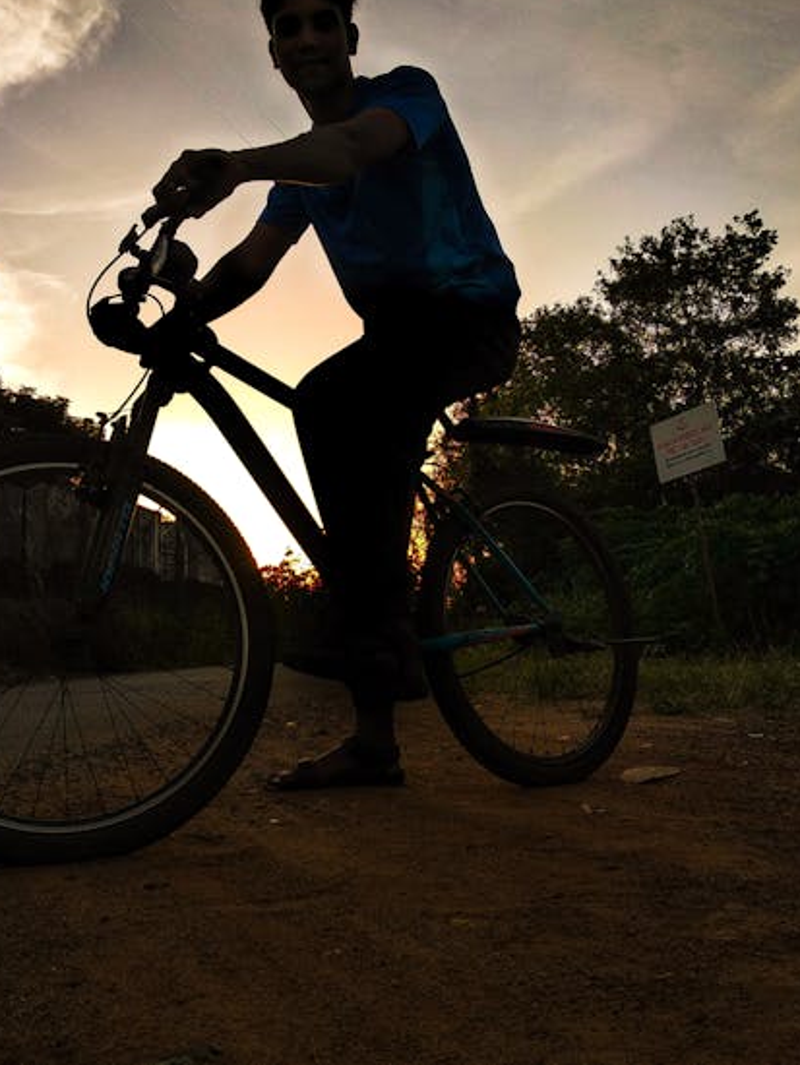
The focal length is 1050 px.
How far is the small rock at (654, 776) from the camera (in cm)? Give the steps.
Edge pixels: (620, 776), (680, 773)
Real span ≈ 17.6 cm
Span in pixels = √((680 − 620)² + (776 − 773)²) = 60 px
Distance from the camera = focal length × real span ÷ span in pixels = 1050 × 17.6 ÷ 60 = 308.0 cm
